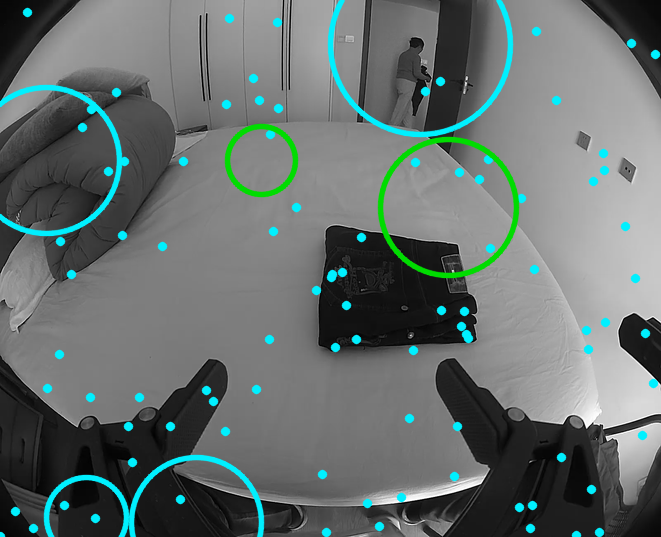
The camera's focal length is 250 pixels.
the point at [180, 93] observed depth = 1.8 metres
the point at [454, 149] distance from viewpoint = 2.1 metres
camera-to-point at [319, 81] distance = 2.0 metres
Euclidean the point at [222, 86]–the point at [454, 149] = 2.5 metres
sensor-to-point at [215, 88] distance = 1.9 metres
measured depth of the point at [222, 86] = 1.9 metres
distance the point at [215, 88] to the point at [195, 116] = 0.4 metres
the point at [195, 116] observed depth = 2.0 metres
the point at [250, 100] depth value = 2.0 metres
